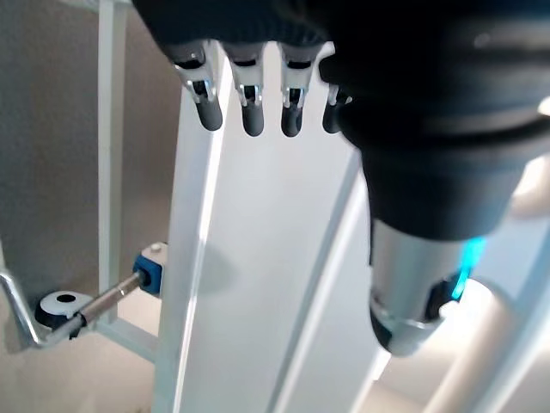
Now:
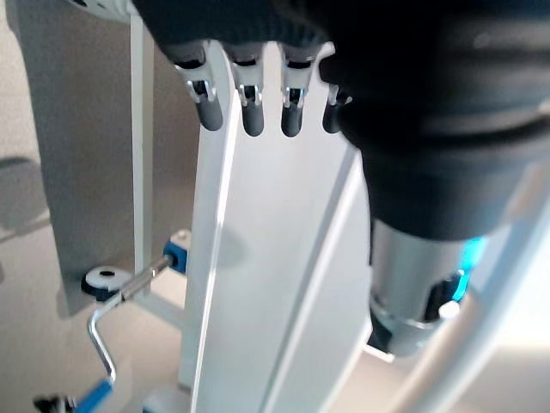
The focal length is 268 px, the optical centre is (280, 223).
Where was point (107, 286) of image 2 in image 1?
[66, 313]
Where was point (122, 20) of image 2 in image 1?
[90, 6]
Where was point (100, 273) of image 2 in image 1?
[58, 298]
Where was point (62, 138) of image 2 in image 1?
[15, 141]
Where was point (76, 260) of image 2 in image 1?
[29, 284]
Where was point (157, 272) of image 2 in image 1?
[126, 292]
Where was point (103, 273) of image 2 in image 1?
[61, 298]
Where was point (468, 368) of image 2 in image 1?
[504, 389]
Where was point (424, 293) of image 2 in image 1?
on the gripper
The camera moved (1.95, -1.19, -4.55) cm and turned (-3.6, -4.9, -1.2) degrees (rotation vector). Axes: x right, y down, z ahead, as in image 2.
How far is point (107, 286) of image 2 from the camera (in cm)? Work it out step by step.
In image 1: (66, 313)
Lens distortion: small
Corrected for the turn = (66, 313) rotated by (3.6, 4.9, 1.2) degrees = (103, 286)
Parallax in x = 103 − 107 = -4 px, too small to triangulate
Depth ≈ 63.0 cm
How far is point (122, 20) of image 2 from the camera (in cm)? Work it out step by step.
In image 1: (90, 6)
Lens distortion: small
Corrected for the turn = (90, 6) rotated by (3.6, 4.9, 1.2) degrees = (118, -14)
Parallax in y = -14 − 20 = -34 px
Pixels from centre = -14 − 223 = -237 px
Depth = (focal length × move down − pixels from centre × move ahead) ÷ parallax = (268 × (-1.19) − (-237) × (-4.55)) ÷ (-34) = (-318.92 − 1078.35) ÷ (-34) = -1397.27 ÷ (-34) = 41.1 cm
